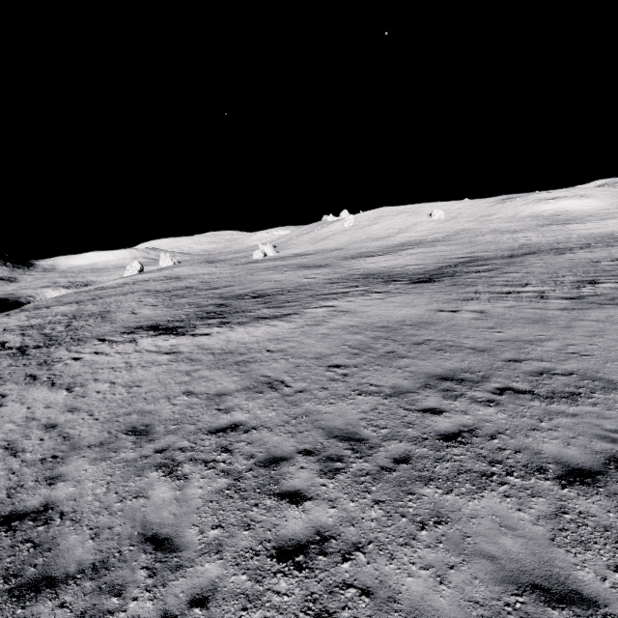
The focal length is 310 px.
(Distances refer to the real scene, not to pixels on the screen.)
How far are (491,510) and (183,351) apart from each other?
13961 mm

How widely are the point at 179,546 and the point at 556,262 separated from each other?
104 ft

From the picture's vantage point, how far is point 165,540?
530cm

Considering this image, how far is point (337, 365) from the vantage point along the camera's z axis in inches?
448

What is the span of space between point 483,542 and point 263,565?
10.9ft

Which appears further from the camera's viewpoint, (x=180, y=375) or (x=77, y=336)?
(x=77, y=336)

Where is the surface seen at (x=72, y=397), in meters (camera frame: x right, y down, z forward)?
(-8.91, 3.33, 11.66)

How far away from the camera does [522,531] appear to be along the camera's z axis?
15.3ft

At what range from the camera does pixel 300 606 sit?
4.09m

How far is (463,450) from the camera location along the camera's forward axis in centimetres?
643

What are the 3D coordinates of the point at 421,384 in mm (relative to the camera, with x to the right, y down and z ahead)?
(3365, 2267, 9242)

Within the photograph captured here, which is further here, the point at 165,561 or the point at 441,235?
the point at 441,235

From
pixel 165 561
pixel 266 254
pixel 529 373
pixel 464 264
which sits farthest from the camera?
pixel 266 254

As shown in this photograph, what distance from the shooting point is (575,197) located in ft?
208

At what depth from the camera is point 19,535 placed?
5793mm

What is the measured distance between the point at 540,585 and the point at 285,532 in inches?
141

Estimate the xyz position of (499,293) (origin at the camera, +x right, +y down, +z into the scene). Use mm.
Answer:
(11350, -948, 18391)

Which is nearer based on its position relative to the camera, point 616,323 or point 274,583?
point 274,583

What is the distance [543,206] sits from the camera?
64.0m

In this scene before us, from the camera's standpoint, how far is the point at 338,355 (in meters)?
12.2

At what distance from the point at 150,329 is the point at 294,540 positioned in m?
19.3

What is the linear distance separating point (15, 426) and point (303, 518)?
10.5m

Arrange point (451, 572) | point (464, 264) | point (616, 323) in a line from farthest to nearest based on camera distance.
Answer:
point (464, 264)
point (616, 323)
point (451, 572)
